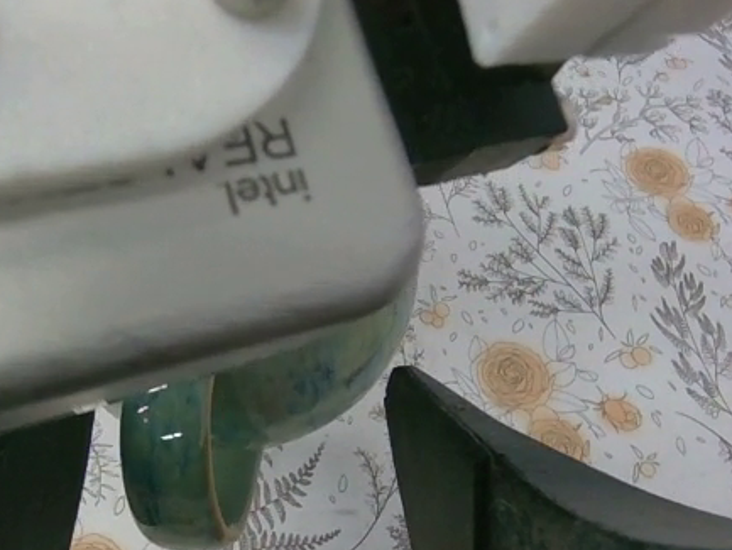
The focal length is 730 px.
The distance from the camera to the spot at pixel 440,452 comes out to 11.3cm.
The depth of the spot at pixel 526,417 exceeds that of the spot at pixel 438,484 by 27.7cm.
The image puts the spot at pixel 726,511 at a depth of 37.8cm.
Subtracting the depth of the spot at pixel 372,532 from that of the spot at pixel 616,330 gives 7.9cm.
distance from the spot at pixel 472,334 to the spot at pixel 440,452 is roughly 30.5cm
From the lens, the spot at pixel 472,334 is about 41.5cm away.
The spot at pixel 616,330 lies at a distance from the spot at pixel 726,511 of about 10.2cm.
